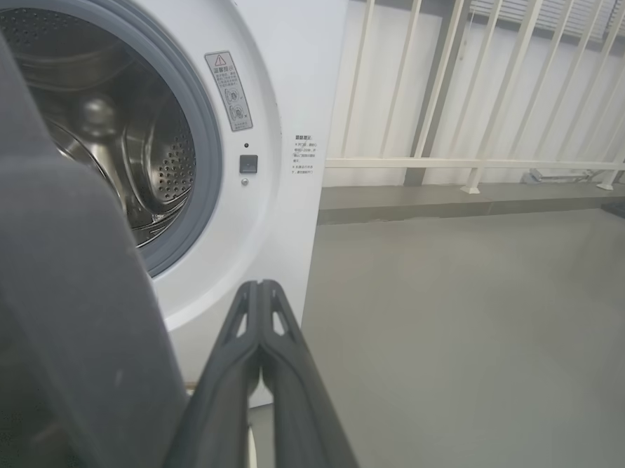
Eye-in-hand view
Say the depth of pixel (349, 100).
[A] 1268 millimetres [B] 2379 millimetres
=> A
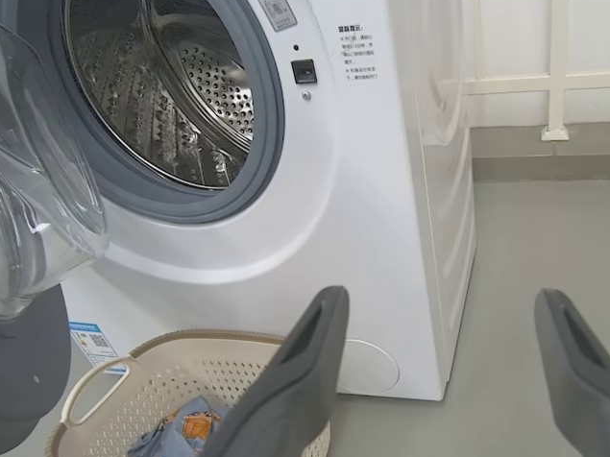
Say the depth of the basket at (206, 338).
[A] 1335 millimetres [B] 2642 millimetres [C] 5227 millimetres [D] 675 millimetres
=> D
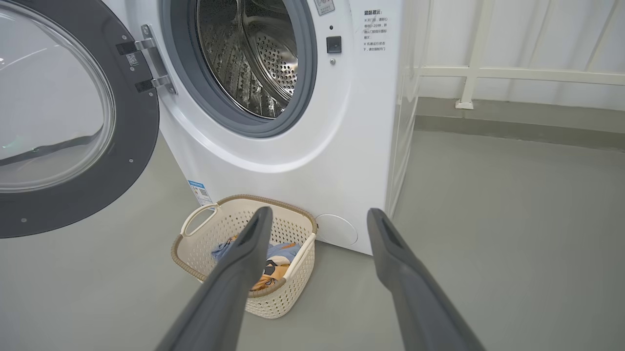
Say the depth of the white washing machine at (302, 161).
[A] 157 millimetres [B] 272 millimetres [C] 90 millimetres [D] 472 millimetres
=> D
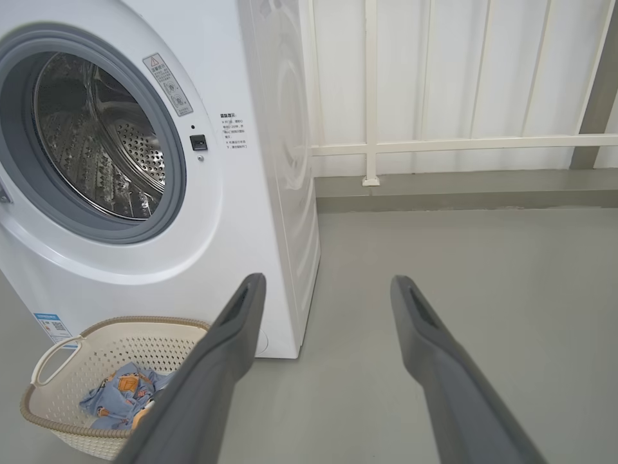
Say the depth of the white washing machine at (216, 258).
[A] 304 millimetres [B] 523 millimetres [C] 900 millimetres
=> B
